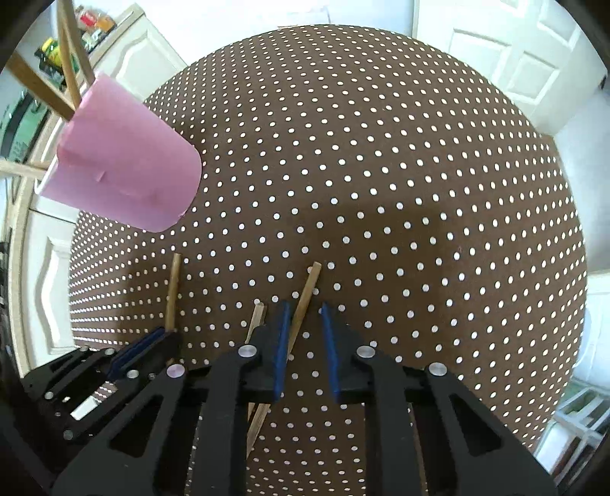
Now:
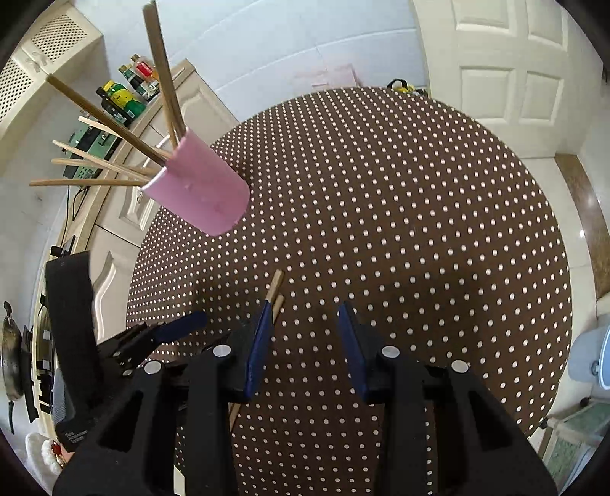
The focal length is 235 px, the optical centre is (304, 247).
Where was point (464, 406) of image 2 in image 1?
on the gripper
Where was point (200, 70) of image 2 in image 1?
[150, 13]
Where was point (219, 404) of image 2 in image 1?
on the gripper
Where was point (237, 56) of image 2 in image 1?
out of view
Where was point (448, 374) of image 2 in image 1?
on the gripper
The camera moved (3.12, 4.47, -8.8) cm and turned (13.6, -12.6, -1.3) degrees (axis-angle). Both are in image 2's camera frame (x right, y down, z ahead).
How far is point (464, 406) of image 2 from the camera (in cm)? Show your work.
In image 1: it moves with the camera, so can't triangulate
Depth ≈ 4.4 cm
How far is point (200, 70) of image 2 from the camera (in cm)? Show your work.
In image 1: (150, 13)
Lens distortion: too large to triangulate
Depth ≈ 71.4 cm
